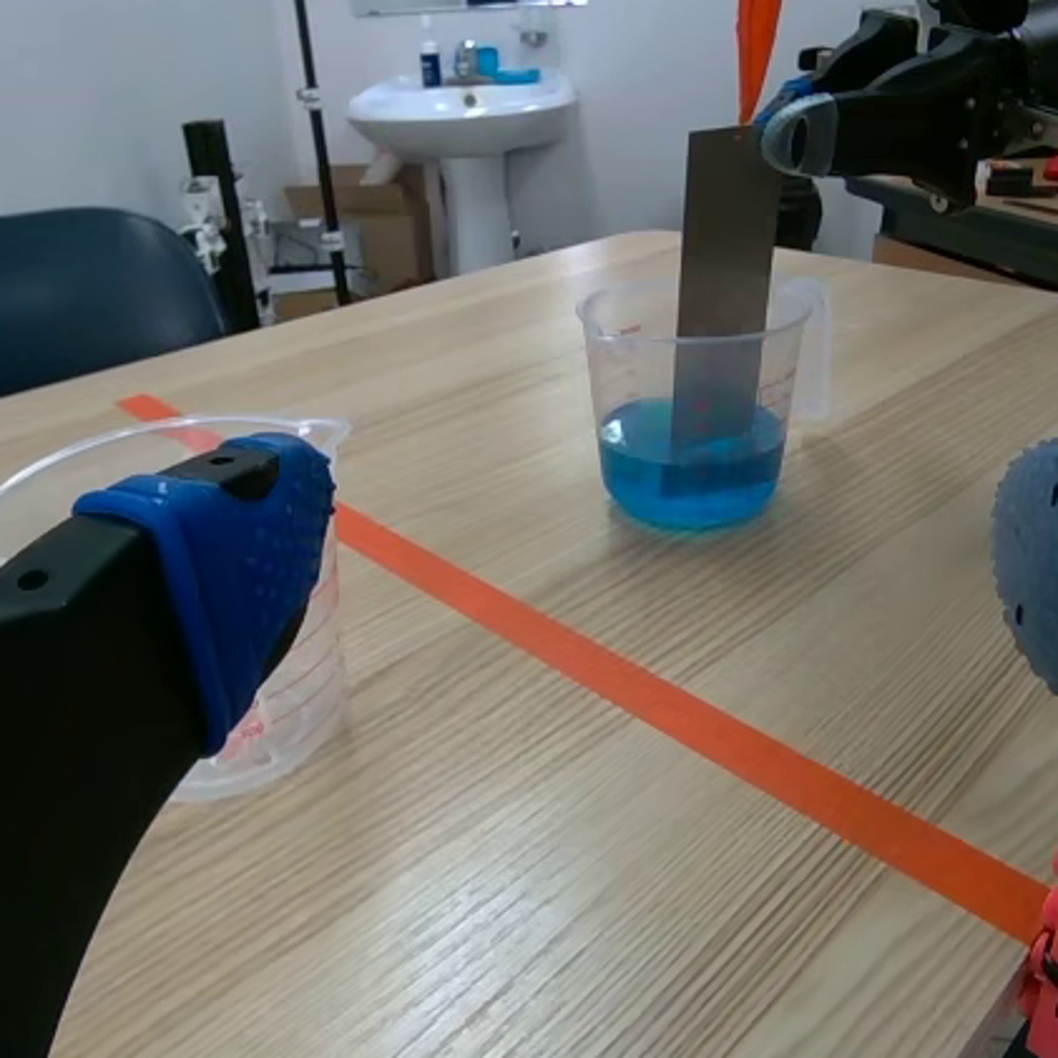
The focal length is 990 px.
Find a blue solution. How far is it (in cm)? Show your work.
Location: (714, 483)
Edges: (602, 459), (777, 473)
Apparent size = √((777 - 602)² + (473 - 459)²) = 176 px
Actual size ≈ 7.2 cm
Distance = focal length × actual size / apparent size = 990 × 7.2 / 176 = 40.5 cm
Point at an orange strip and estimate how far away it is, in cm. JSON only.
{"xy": [953, 868], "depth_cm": 24.8}
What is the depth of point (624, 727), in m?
0.301
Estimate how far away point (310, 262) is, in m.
2.592
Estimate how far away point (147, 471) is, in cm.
48.3
